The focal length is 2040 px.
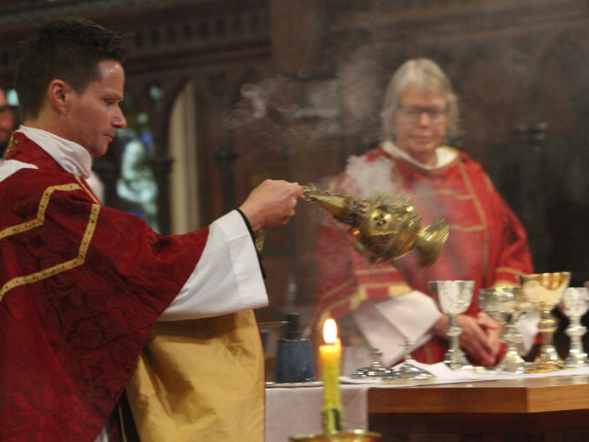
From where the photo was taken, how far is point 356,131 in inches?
381

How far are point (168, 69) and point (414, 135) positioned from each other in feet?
9.56

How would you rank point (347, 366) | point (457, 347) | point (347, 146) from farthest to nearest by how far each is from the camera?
point (347, 146) > point (347, 366) > point (457, 347)

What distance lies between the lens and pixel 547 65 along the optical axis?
9.80 meters

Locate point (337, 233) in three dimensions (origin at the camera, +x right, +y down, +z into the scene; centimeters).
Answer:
(18, 5, 838)

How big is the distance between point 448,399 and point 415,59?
5424 millimetres

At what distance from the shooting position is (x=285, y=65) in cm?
1028

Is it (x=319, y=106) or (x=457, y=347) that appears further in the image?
(x=319, y=106)

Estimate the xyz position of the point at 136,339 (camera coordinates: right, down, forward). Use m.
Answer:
(-0.35, 0.26, 4.47)

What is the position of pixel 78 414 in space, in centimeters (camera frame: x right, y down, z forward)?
(-47, 42, 443)

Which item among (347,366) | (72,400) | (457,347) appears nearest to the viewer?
(72,400)

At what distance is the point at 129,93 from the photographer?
12308 mm

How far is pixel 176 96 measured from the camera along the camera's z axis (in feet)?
36.8

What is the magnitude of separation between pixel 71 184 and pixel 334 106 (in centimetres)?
524

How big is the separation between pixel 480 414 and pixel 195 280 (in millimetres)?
707

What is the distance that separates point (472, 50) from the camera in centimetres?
991

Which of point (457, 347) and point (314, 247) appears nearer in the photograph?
point (457, 347)

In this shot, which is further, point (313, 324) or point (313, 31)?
point (313, 31)

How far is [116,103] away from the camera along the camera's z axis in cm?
512

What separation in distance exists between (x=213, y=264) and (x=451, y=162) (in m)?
4.43

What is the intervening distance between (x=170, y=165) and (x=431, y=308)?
324cm

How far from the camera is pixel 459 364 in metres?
5.44

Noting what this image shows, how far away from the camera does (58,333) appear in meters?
4.50
